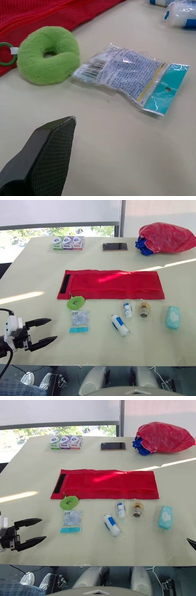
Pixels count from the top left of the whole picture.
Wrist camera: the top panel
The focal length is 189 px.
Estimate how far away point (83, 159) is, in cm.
12.3
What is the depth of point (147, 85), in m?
0.176
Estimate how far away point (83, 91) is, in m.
0.172
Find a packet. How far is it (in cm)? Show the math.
Location: (131, 77)
Opposite edges: (87, 62), (176, 91)
Size in the image = √((176 − 87)² + (91 − 62)²) = 94 px
Actual size ≈ 9.1 cm
Distance from the camera = focal length × actual size / size in the image = 189 × 9.1 / 94 = 18.3 cm
